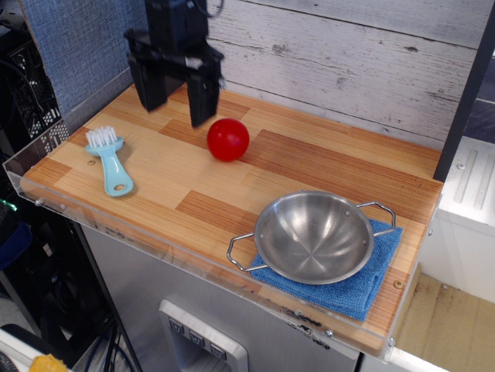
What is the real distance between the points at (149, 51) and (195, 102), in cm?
7.0
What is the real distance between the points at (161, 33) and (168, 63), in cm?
3.3
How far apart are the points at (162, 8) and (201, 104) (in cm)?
7.9
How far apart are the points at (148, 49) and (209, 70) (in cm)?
7.1
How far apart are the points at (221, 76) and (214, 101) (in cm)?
3.4
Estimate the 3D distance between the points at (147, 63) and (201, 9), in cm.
6.7
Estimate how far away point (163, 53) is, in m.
0.382
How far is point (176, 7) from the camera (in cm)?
36.1
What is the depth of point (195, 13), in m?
0.382
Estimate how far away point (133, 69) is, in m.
0.412
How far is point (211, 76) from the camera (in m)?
0.382
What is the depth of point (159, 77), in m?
0.432
